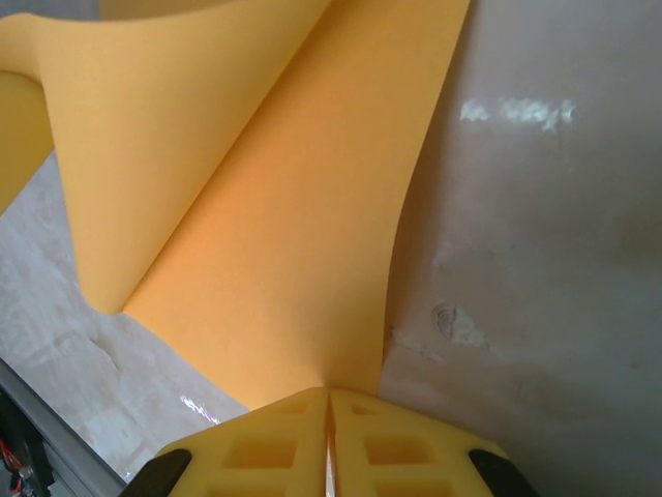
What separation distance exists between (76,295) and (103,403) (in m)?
0.05

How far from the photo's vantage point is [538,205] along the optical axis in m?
0.06

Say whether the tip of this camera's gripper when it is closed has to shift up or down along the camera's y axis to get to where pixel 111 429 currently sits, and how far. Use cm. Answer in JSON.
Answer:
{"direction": "down", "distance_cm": 4.8}

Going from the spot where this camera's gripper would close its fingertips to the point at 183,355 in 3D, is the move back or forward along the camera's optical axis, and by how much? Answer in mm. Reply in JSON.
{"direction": "forward", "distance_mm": 33}

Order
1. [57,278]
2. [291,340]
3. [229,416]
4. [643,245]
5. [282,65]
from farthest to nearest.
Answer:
[57,278] → [229,416] → [291,340] → [282,65] → [643,245]

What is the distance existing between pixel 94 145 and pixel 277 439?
0.07m

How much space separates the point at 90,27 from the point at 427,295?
7.1 cm

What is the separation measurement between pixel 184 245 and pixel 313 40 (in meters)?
0.06

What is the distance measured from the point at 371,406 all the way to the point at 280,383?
29mm

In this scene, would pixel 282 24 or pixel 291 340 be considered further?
pixel 291 340

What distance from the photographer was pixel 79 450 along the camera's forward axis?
0.781ft

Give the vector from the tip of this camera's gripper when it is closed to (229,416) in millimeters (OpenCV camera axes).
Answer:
(-31, 14, 28)

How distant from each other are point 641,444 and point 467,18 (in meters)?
0.06

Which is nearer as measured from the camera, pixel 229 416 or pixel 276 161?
pixel 276 161

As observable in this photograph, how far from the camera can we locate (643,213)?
0.160ft

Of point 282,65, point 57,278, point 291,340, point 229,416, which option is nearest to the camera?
point 282,65

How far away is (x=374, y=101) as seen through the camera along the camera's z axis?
65 mm

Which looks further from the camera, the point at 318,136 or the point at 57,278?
the point at 57,278

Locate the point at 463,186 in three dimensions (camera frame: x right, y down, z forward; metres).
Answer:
(0.020, -0.010, 0.061)

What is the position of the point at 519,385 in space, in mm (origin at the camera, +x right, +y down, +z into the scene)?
(30, 21, 64)

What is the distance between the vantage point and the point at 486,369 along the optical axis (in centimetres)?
6.7

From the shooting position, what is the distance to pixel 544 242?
5.6 cm

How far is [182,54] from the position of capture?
0.07 meters

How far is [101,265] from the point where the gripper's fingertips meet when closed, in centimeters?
7.2

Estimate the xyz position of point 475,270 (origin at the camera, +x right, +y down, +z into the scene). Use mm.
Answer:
(23, 3, 64)

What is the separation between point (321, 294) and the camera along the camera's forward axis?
0.08 m

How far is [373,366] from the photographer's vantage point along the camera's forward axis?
0.08 metres
